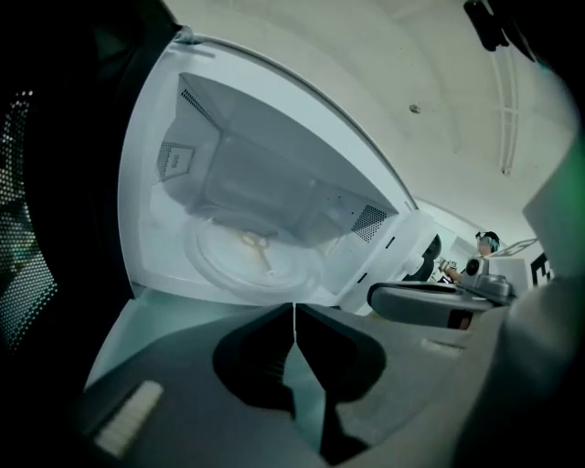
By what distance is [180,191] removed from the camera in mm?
203

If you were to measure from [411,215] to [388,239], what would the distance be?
5.6 centimetres

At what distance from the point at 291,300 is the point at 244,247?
0.12 m

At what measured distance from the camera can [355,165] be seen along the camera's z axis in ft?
0.38

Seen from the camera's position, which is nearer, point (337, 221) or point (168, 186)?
point (168, 186)

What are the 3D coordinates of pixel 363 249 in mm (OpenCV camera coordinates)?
(113, 25, 213)

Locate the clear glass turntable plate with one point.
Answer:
[252, 256]

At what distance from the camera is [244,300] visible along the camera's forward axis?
171 millimetres

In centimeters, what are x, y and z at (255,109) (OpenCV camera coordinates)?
(-3.2, -10.4, 8.9)

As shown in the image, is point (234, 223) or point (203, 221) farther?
point (234, 223)

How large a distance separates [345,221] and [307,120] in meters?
0.21

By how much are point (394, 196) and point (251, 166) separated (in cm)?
31.1

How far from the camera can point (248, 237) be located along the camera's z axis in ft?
0.86

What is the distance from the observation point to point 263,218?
0.39 m

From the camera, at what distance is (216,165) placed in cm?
28.5

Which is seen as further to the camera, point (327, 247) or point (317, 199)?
point (317, 199)

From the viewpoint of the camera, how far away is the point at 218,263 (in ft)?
0.56

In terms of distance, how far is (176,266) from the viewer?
13.0cm
